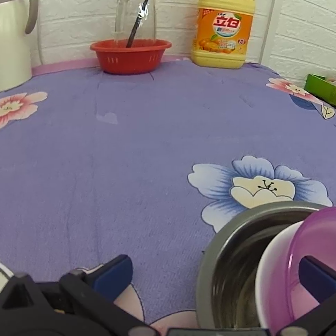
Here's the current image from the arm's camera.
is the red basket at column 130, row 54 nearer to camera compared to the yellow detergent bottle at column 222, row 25 yes
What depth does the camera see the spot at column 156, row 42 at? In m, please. 0.574 m
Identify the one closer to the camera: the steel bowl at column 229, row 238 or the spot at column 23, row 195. the steel bowl at column 229, row 238
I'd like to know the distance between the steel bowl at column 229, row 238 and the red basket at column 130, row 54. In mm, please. 459 mm
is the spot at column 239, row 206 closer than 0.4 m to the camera yes
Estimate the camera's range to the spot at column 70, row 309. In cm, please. 8.4 cm
